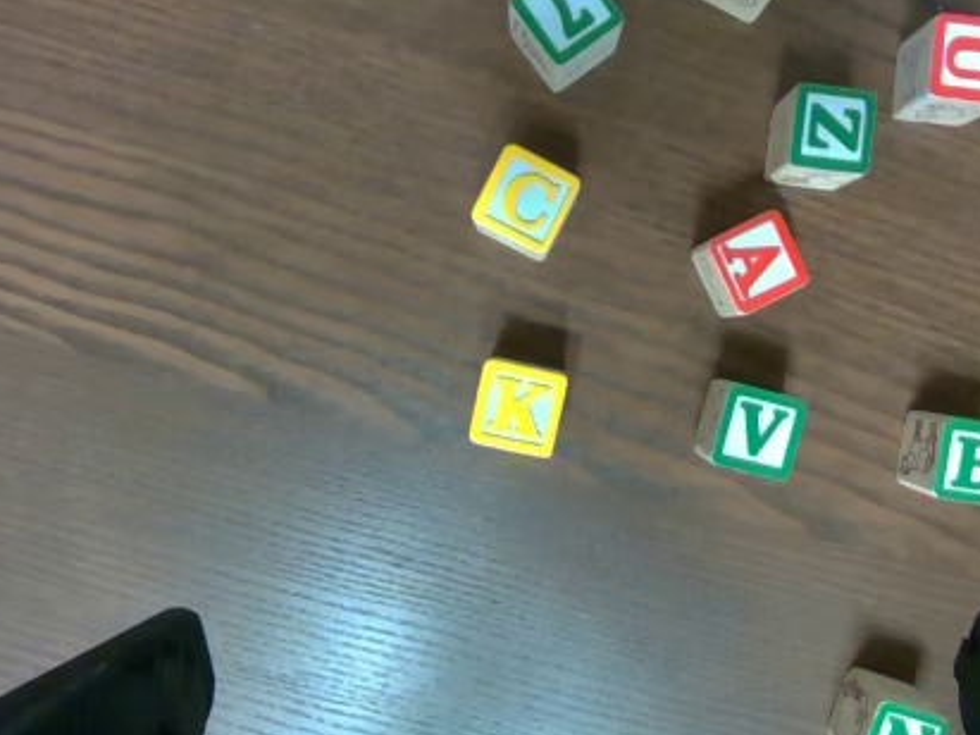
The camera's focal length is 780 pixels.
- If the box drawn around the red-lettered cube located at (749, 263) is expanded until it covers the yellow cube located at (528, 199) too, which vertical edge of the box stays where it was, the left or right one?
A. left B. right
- B
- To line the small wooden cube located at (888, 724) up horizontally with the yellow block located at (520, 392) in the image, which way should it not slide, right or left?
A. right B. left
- A
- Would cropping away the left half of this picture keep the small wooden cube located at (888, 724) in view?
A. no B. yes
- B
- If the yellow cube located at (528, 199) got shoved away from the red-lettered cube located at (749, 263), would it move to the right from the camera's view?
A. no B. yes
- A
